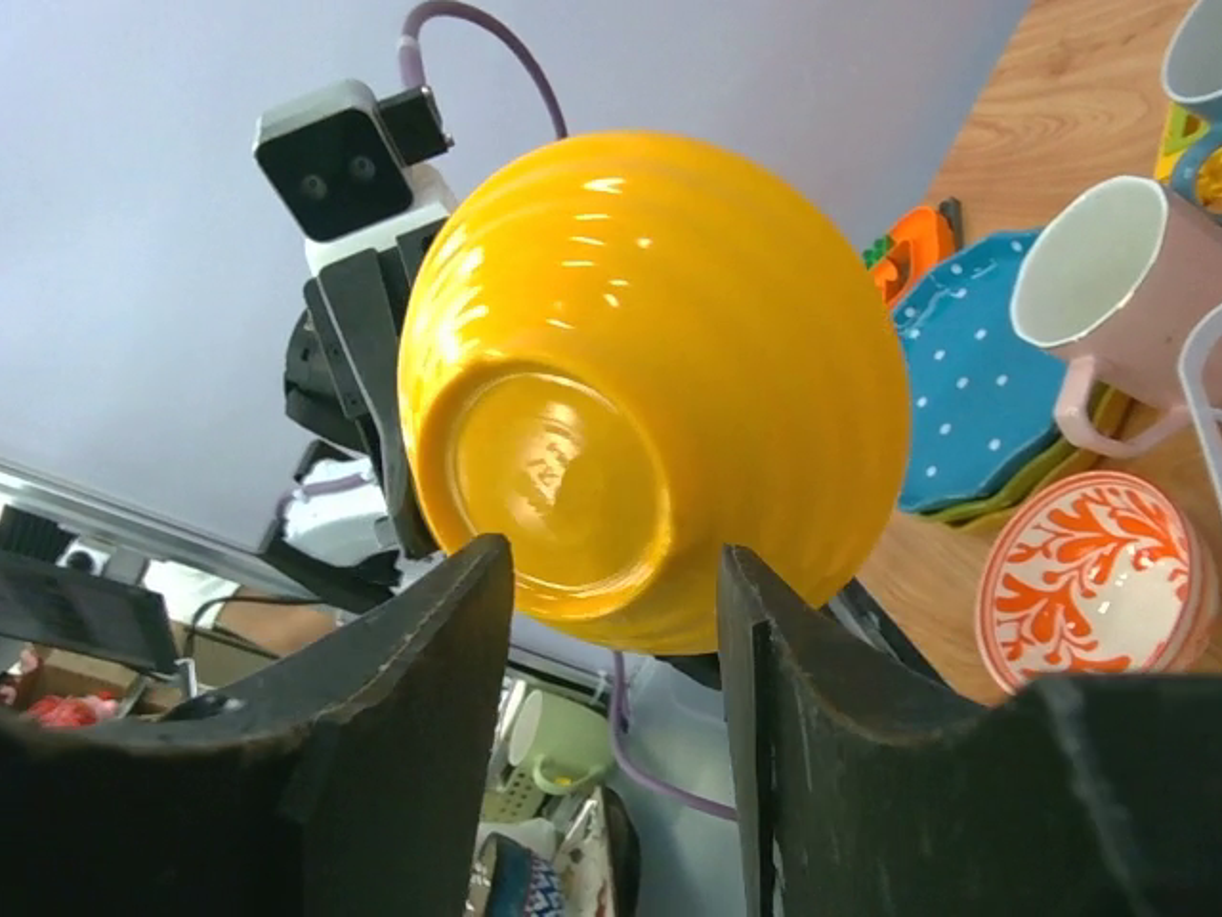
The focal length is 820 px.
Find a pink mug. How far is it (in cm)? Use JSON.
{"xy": [1127, 243], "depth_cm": 37.7}
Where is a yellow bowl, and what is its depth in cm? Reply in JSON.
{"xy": [655, 363], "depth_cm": 14.8}
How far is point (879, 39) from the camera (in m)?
0.759
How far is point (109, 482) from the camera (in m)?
0.790
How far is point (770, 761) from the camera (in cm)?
8.9
